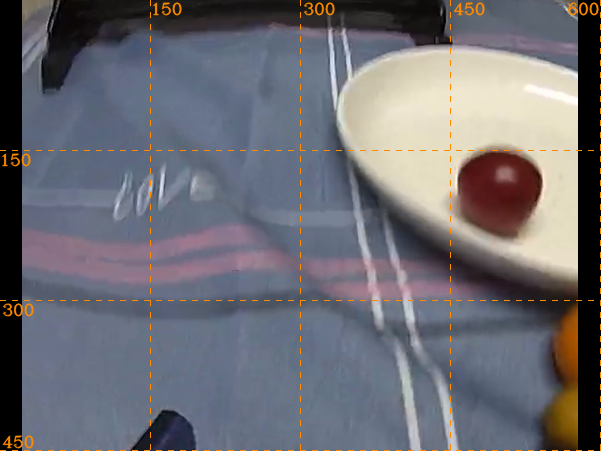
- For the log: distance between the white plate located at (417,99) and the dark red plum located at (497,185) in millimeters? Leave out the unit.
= 130
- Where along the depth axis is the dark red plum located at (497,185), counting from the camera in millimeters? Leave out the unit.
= 230
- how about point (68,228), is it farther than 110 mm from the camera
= Yep.
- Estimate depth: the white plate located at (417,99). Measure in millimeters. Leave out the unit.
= 341
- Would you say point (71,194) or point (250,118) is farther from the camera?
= point (250,118)
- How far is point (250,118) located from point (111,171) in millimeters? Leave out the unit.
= 95
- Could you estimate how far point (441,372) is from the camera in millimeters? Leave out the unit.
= 192
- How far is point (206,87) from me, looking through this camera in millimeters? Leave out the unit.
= 374
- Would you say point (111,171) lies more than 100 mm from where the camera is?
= Yep.
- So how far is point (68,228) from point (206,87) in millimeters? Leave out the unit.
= 162
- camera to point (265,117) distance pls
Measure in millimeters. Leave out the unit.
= 337
